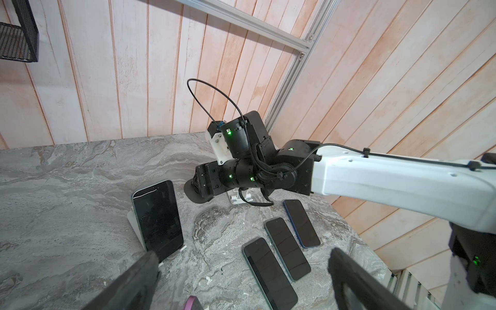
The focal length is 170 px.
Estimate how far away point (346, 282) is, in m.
0.08
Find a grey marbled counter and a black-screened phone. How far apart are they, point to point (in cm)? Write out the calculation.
Grey marbled counter: pixel (67, 187), depth ≈ 37.8 cm
Black-screened phone: pixel (156, 217), depth ≈ 31.8 cm
Gap across the image ≈ 22.9 cm
Depth gap = 37.8 − 31.8 = 6.0 cm
Distance = √(gap across the image² + depth gap²) = √(22.9² + 6.0²) = 23.7 cm
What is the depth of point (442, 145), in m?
0.48
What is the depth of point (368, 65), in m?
0.57
